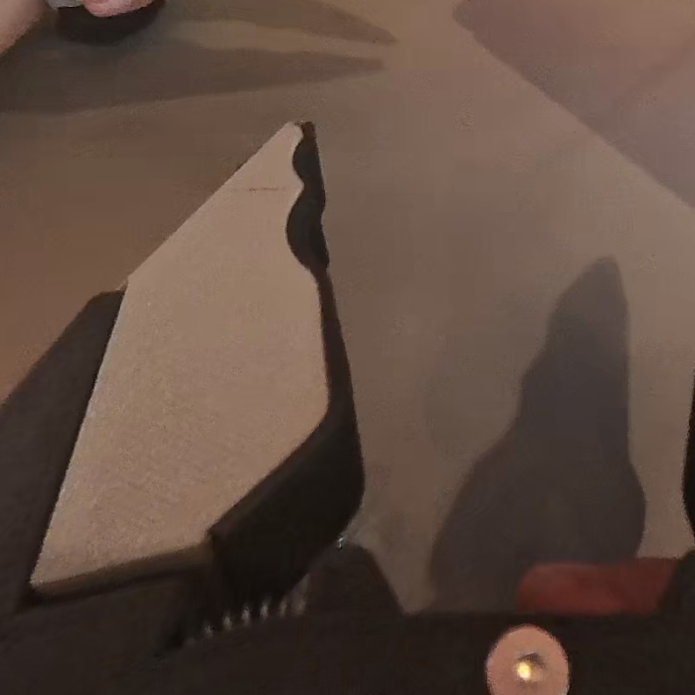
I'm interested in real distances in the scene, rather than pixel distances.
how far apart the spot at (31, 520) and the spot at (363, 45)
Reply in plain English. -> 210 millimeters or so.
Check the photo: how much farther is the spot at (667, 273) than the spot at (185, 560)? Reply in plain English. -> It's 109 millimeters deeper.
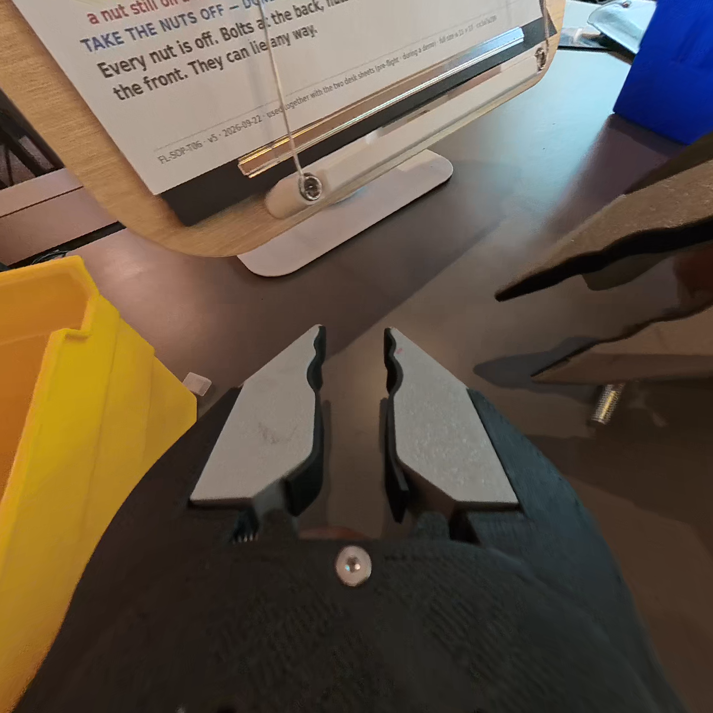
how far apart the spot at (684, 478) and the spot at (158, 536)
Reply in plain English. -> 221 millimeters or so.
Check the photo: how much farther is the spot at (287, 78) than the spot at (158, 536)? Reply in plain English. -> It's 80 millimeters deeper.
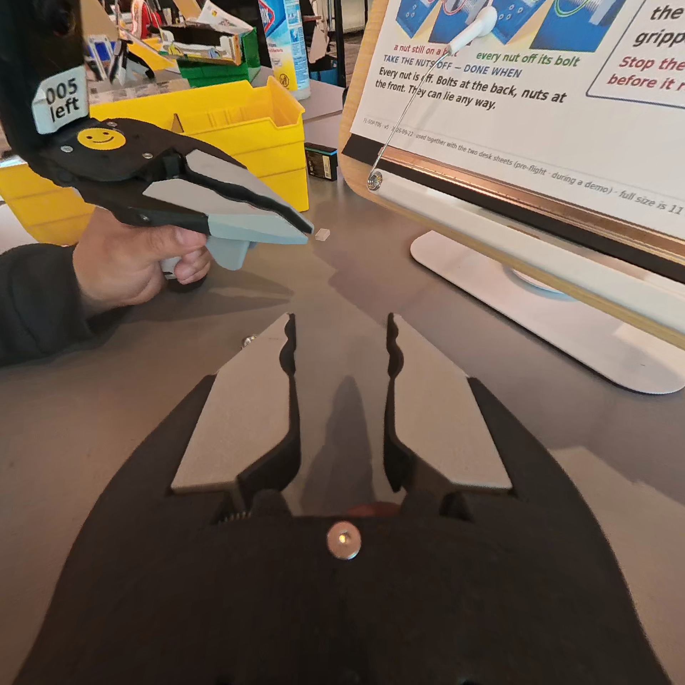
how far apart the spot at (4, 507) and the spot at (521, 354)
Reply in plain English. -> 340 millimeters or so.
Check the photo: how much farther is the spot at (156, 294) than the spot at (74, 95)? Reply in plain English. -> It's 111 millimeters deeper.
